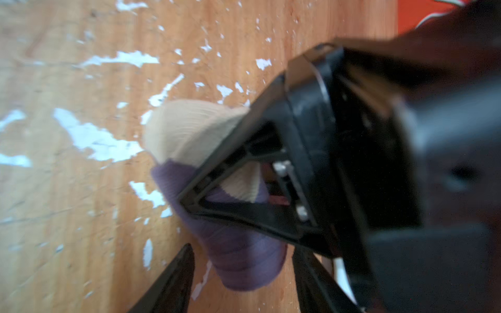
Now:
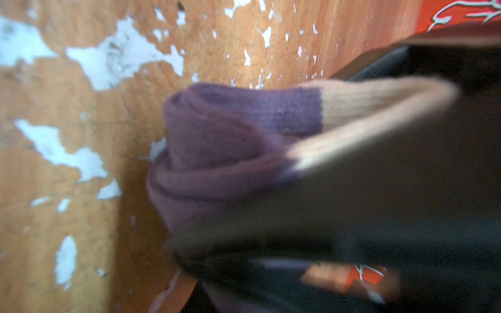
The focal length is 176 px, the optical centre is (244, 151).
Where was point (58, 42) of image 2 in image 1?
[144, 144]
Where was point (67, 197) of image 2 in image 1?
[148, 217]
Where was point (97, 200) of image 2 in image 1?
[161, 218]
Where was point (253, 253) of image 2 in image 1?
moved
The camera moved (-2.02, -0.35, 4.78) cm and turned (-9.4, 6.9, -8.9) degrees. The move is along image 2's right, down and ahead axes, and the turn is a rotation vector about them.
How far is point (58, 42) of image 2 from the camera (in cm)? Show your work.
Same point in image 1: (144, 144)
Lens distortion: small, but non-square pixels can throw off triangulation
Estimated depth ≈ 4.6 cm
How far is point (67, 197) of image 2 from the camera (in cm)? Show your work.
Same point in image 1: (148, 217)
Lens distortion: small
Corrected for the turn = (148, 217) rotated by (9.4, -6.9, 8.9) degrees = (116, 172)
Shift in x = 116 - 67 = 49 px
Pixels from centre = 116 - 244 = -128 px
Depth = (focal length × move right - pixels from centre × move ahead) / shift = (176 × (-2.02) - (-128) × 4.78) / 49 = (-355.52 - (-611.84)) / 49 = 256.32 / 49 = 5.2 cm
